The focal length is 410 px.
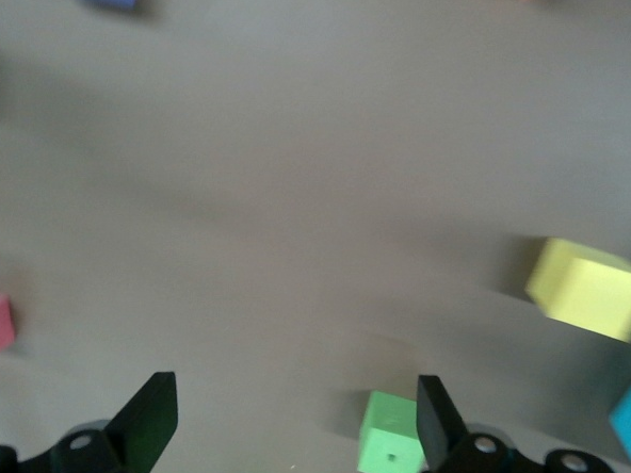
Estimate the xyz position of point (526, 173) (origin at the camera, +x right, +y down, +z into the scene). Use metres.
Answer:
(0.197, -0.059, 0.377)

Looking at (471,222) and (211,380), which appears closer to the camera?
(471,222)

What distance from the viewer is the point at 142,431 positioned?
12.3cm

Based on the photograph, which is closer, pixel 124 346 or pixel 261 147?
pixel 261 147

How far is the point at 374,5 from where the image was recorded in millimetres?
356

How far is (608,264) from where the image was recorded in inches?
13.21

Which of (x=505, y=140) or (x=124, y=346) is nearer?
(x=505, y=140)

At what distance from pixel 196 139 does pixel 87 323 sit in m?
0.272

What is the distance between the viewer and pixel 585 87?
1.145ft

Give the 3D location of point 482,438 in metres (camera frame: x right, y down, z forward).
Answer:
(0.043, 0.052, 0.104)

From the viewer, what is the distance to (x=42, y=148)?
0.447m

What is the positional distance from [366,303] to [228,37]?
0.296 meters

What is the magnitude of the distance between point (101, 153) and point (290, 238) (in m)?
0.218

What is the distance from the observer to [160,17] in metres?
0.388

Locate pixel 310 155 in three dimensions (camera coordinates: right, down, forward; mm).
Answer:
(-4, -80, 404)

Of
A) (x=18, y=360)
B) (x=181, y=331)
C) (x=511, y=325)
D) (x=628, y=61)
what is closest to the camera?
(x=628, y=61)

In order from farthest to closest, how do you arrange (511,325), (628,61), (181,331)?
(181,331) → (511,325) → (628,61)

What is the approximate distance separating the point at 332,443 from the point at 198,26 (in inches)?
19.06

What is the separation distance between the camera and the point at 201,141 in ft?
1.368

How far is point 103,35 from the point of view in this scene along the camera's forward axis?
401 millimetres

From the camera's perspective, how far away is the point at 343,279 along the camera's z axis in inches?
17.22

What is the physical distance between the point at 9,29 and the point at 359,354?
0.491 metres

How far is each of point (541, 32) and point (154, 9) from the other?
35.0 cm
